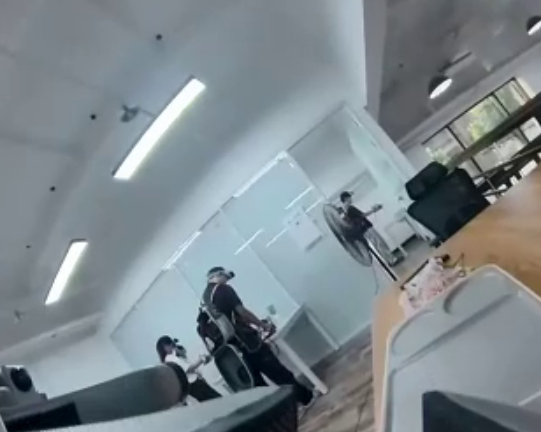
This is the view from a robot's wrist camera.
(1) What margin of depth does the surface at (130, 366) have over the box at pixel (490, 345)?
Solution: Approx. 4.16 m
(2) Of the two, the surface at (229, 362) and the surface at (457, 37), which one is farther back?
Solution: The surface at (457, 37)
(3) Tell me how far into the scene the surface at (475, 194) sits, measured from the camera.
Solution: Approx. 1.44 m
(4) When you look at this picture and think about how far things are from the camera, which would you say is nearer, the surface at (239, 97) or the surface at (353, 230)?
Solution: The surface at (353, 230)
(5) How far off is the surface at (136, 122) from whoever took this picture?
Solution: Approx. 3.11 m
(6) distance the surface at (475, 194) and the box at pixel (490, 345)
Solution: Approx. 1.73 m
(7) What's the straight distance from the surface at (457, 37) over to the surface at (353, 230)?
Solution: Approx. 5.36 m
